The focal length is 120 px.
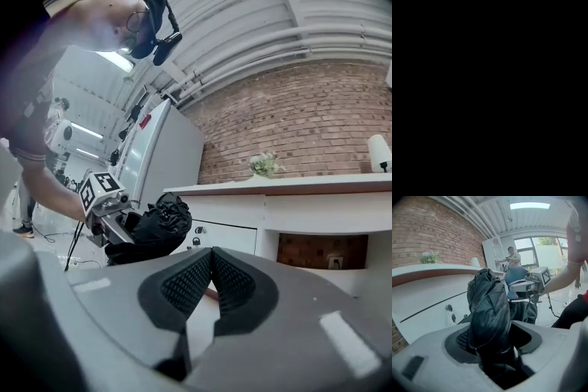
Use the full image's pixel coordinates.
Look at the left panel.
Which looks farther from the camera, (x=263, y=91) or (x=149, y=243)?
(x=263, y=91)

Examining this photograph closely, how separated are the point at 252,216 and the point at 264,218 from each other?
27mm

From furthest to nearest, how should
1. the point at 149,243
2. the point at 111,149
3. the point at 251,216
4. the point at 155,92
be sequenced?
the point at 111,149
the point at 155,92
the point at 251,216
the point at 149,243

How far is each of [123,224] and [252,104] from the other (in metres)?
1.423

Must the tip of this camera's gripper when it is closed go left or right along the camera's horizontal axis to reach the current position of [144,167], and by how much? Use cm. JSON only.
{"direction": "left", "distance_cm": 34.0}

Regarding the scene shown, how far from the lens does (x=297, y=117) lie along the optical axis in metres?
0.599

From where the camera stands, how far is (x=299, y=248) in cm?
49.1

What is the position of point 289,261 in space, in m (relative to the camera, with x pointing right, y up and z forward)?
(0.545, -0.413, 0.512)

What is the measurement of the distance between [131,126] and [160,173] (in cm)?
147.3

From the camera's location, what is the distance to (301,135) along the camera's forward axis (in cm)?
57.7

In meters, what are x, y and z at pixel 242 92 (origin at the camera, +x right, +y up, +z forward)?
(0.524, 1.252, 1.036)

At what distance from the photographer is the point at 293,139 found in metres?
0.621

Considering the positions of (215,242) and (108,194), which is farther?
(215,242)

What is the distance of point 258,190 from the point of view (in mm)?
222

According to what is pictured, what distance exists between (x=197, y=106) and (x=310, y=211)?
208.6 centimetres

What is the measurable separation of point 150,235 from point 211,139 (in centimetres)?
126.7

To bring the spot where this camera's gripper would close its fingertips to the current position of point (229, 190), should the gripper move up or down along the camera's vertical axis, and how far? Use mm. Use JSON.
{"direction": "up", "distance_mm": 61}

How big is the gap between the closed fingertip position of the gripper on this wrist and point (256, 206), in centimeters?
19.2

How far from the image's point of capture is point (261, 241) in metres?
0.225

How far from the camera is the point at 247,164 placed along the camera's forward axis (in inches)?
33.54

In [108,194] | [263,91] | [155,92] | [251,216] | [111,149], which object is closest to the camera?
[108,194]

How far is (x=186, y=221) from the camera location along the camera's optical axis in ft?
0.638

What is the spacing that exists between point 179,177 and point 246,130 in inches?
29.61

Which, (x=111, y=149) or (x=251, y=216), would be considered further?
(x=111, y=149)

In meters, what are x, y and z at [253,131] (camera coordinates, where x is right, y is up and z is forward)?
(0.499, 0.580, 0.863)

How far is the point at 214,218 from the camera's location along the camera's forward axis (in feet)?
1.062

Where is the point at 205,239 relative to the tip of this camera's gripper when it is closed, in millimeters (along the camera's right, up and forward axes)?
(14, -78, 222)
